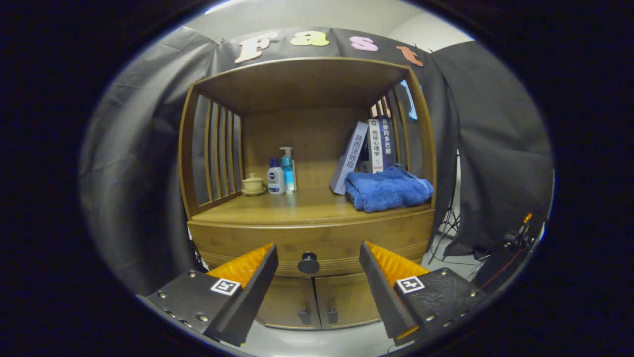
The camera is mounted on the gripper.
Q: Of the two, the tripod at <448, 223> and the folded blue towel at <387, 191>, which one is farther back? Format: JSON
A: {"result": "tripod"}
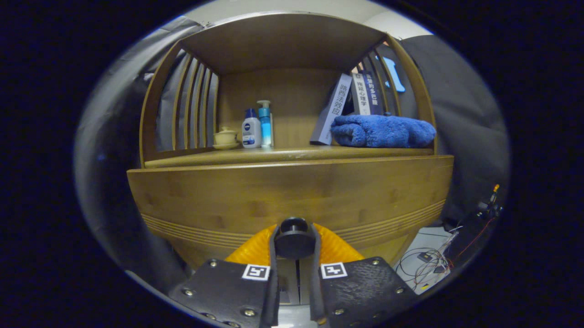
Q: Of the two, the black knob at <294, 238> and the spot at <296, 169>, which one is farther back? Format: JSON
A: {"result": "spot at <296, 169>"}
